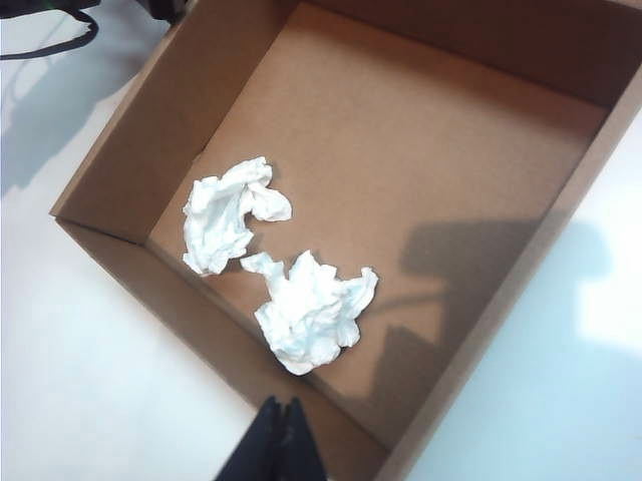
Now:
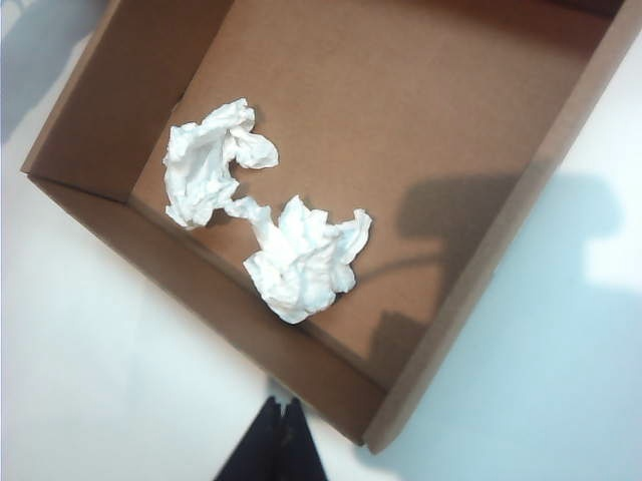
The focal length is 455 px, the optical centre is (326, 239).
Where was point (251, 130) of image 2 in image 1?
[267, 185]
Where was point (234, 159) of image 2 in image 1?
[250, 212]
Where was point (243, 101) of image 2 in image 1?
[262, 159]
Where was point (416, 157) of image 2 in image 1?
[422, 221]
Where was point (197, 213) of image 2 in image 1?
[212, 262]
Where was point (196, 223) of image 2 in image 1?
[211, 272]
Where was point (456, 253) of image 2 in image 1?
[458, 315]
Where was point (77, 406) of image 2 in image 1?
[79, 442]
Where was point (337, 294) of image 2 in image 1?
[342, 348]
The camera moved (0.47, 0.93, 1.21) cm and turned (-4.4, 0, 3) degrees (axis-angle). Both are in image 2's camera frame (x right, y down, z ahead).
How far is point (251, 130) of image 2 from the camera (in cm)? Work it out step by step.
Match in image 1: (267, 185)
Lens distortion: small
With the camera's turn undone = (267, 185) rotated by (4.4, 0, -3) degrees = (263, 152)
Shift in y = 152 - 130 = 22 px
Pixels from centre = 152 - 239 = -87 px
Depth = (focal length · move down - pixels from centre · move ahead) / shift = (455 · 0.93 - (-87) · 1.21) / 22 = (423.15 - (-105.27)) / 22 = 528.42 / 22 = 24.0 cm
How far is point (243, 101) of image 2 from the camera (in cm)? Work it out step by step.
Match in image 1: (262, 159)
Lens distortion: small
With the camera's turn undone = (262, 159) rotated by (4.4, 0, -3) degrees = (256, 126)
Shift in y = 126 - 101 = 25 px
Pixels from centre = 126 - 239 = -113 px
Depth = (focal length · move down - pixels from centre · move ahead) / shift = (455 · 0.93 - (-113) · 1.21) / 25 = (423.15 - (-136.73)) / 25 = 559.88 / 25 = 22.4 cm
